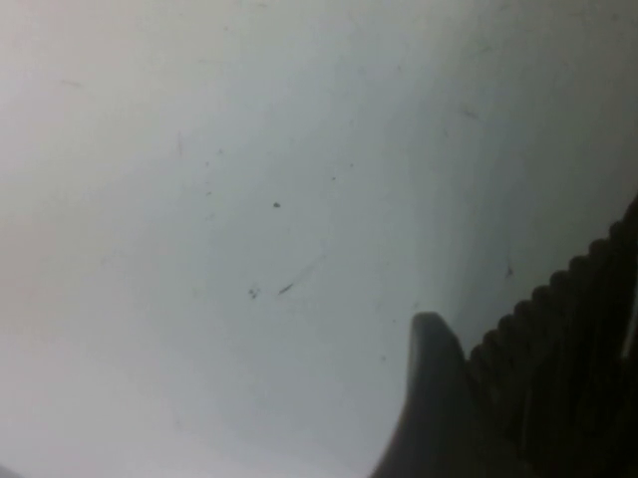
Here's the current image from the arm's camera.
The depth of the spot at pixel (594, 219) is 16 centimeters.
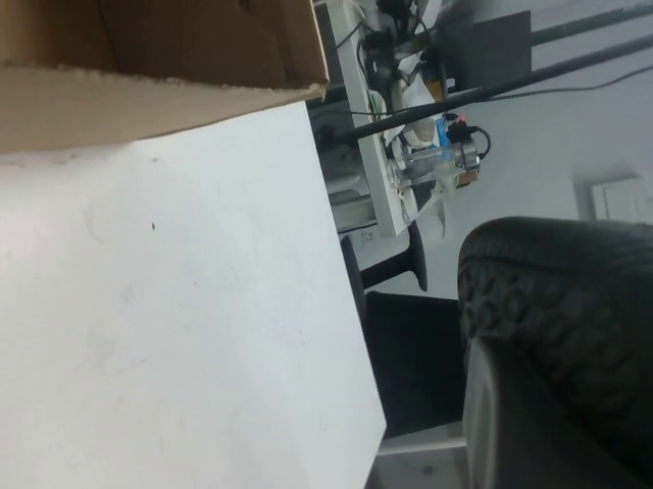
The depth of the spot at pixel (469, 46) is 211 centimeters.
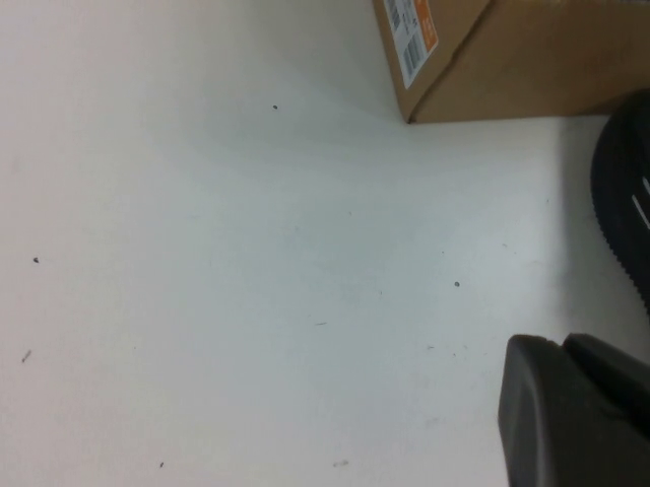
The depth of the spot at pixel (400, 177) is 40 centimeters.
